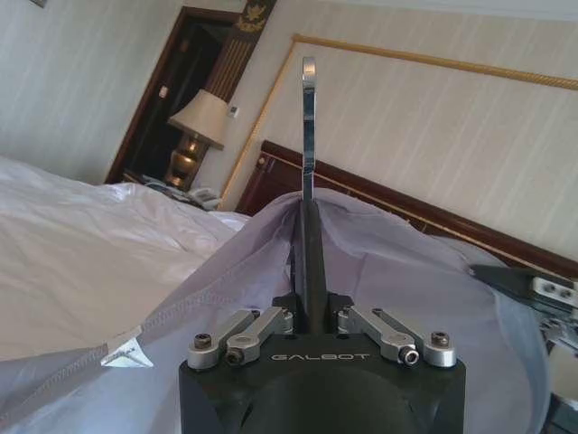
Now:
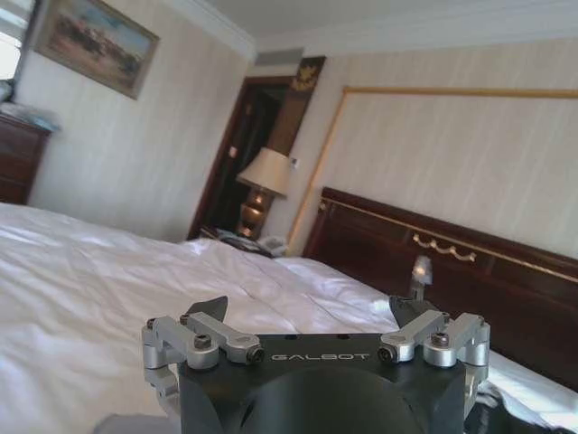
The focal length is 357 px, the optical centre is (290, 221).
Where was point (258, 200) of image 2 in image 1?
[191, 147]
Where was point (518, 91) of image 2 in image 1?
[466, 65]
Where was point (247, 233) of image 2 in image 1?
[177, 183]
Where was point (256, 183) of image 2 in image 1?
[191, 129]
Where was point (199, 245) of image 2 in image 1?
[122, 189]
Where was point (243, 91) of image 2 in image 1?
[179, 23]
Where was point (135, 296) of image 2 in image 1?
[43, 240]
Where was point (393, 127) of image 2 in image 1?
[342, 85]
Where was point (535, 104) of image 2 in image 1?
[479, 79]
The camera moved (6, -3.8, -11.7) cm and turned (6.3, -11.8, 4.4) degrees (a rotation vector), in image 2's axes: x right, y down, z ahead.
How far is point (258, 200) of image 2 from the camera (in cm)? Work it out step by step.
Same point in image 1: (191, 147)
Lens distortion: small
With the camera's turn undone = (191, 147) rotated by (-6.3, 11.8, -4.4) degrees = (264, 194)
Parallax in x = 264 - 258 = 6 px, too small to triangulate
Estimated depth ~ 289.1 cm
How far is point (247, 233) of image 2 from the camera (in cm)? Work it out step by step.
Same point in image 1: (177, 183)
Lens distortion: small
With the camera's turn undone = (177, 183) rotated by (-6.3, 11.8, -4.4) degrees = (253, 229)
Parallax in x = 253 - 247 = 6 px, too small to triangulate
Estimated depth ~ 290.1 cm
